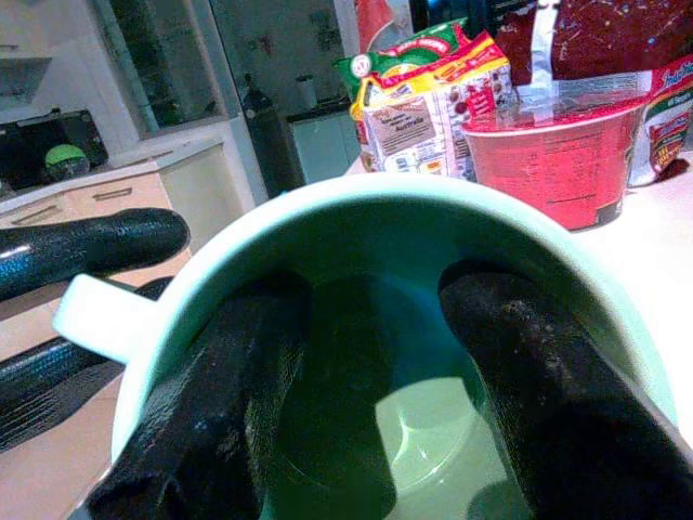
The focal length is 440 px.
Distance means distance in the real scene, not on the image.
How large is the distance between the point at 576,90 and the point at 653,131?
71 millimetres

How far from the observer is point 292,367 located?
0.277 feet

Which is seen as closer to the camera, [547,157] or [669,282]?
[669,282]

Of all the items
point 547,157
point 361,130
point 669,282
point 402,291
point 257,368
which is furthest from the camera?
point 361,130

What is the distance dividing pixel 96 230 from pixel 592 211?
1.072ft

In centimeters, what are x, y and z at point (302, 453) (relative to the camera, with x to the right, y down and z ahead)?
(-1.2, 5.4, 11.6)

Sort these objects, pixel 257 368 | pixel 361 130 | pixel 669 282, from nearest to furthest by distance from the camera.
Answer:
1. pixel 257 368
2. pixel 669 282
3. pixel 361 130

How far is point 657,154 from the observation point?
14.46 inches

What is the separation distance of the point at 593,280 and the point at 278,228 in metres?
0.054

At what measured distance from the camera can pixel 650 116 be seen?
350 millimetres

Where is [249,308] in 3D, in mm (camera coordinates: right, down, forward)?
(-18, 10, 79)

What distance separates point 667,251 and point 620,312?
260 millimetres

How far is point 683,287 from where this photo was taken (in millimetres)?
237

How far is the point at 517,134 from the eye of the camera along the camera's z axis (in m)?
0.303

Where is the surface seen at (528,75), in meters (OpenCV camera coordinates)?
(0.171, -0.167, 0.401)

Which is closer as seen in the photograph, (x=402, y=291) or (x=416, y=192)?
(x=416, y=192)

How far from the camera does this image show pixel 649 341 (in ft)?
0.229

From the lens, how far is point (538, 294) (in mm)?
78

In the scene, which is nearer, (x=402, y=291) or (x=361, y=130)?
(x=402, y=291)

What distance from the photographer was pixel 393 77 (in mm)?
429

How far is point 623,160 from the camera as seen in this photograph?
307 millimetres

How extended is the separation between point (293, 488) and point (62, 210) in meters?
2.083

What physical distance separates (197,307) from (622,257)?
0.292 metres
